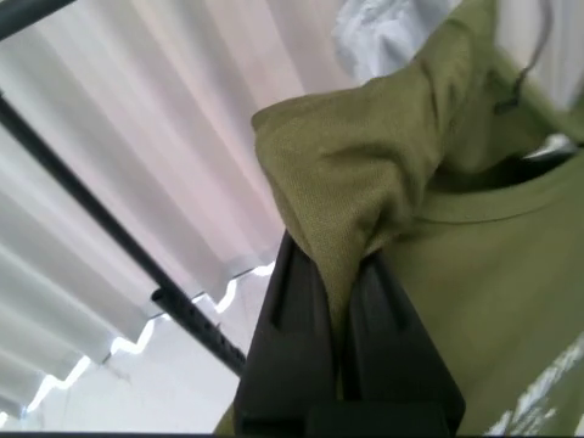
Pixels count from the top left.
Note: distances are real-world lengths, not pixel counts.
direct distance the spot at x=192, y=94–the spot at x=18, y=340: 1.1 m
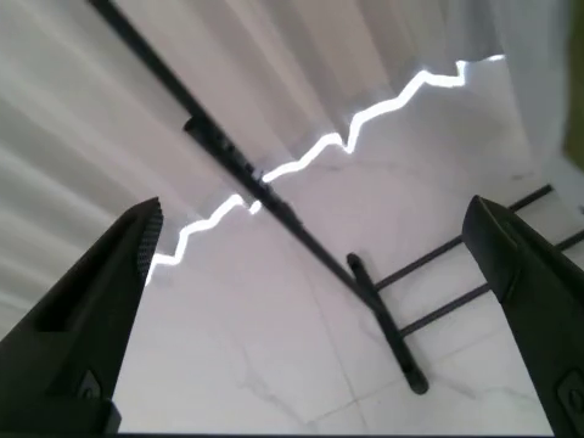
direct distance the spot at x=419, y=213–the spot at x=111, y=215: 1.0 m
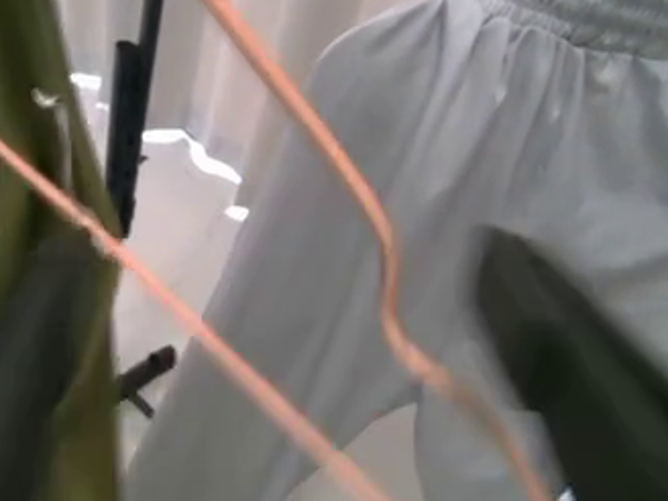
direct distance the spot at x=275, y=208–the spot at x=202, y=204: 1.3 m
